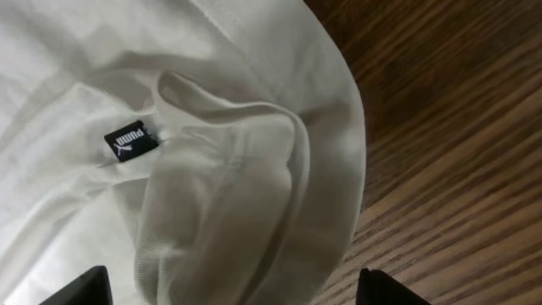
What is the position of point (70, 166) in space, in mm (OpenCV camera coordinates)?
(-88, 6, 162)

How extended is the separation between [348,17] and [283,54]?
0.02 metres

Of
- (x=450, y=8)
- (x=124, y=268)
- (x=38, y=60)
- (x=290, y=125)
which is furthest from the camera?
(x=124, y=268)

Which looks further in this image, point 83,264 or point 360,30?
point 83,264

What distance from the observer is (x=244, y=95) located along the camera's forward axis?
131 mm

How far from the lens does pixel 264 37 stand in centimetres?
12.3

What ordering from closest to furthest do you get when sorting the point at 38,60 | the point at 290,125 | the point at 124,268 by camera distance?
the point at 290,125
the point at 38,60
the point at 124,268

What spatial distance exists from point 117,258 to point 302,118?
0.371 ft

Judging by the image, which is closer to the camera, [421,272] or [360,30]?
[360,30]

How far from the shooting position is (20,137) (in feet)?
0.54

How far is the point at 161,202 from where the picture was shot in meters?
0.15

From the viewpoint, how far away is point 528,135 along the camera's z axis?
0.11 metres

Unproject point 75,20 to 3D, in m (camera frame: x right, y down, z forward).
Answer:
(-0.076, -0.051, 0.142)

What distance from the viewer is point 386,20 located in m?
0.11

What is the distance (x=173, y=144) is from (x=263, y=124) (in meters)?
0.04

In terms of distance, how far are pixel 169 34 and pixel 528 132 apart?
0.377 ft

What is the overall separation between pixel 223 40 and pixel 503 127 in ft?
0.29

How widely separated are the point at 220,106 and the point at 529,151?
0.09 m

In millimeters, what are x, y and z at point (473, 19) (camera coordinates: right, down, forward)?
(54, -36, 106)

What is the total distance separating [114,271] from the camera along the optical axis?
180 millimetres

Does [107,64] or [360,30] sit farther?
[107,64]

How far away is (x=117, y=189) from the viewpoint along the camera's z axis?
160 mm

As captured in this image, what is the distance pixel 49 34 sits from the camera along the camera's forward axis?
0.484ft
